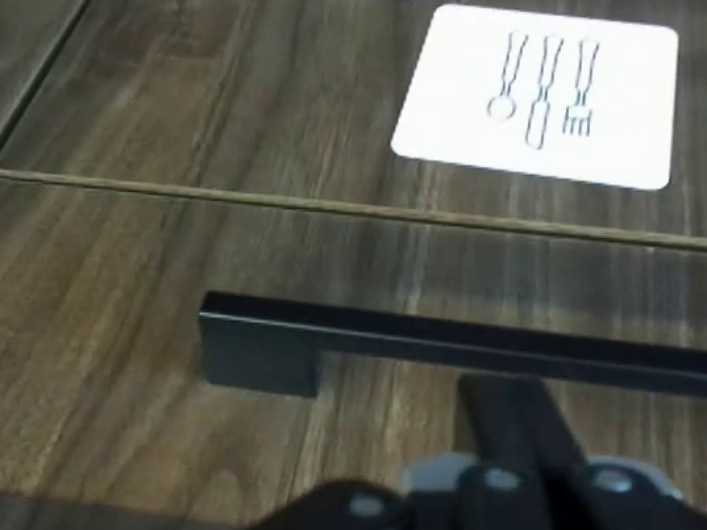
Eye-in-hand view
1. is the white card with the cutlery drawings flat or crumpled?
flat
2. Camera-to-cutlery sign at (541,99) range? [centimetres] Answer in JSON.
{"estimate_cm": 38.8}
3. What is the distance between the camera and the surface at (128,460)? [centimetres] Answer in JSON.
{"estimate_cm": 27.8}
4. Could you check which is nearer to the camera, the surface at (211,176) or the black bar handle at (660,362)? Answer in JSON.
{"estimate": "black bar handle at (660,362)"}
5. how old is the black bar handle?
can't tell its age from a photo.
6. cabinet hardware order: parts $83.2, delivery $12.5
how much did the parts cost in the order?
$83.2
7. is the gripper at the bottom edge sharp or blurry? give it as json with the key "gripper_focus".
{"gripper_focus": "blurry"}
